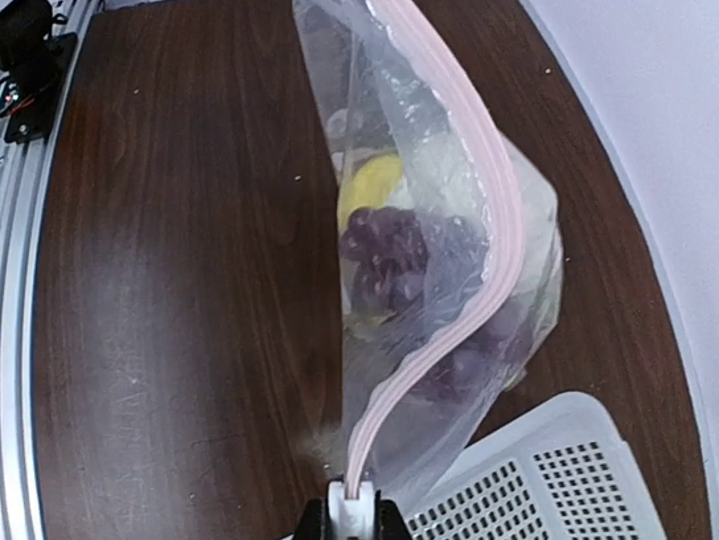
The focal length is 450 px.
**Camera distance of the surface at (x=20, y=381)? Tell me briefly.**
0.337 m from the camera.

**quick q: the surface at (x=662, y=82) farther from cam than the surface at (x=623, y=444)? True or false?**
true

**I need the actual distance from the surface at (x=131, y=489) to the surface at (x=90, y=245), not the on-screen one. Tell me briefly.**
Best guess: 0.240 m.

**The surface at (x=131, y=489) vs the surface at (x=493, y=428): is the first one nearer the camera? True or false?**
true

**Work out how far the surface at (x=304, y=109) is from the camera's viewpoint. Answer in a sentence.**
It's about 0.493 m away.

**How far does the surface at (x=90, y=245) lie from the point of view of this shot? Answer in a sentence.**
It's about 0.399 m away.

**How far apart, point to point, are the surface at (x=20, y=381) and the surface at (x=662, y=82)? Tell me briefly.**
Approximately 0.793 m.

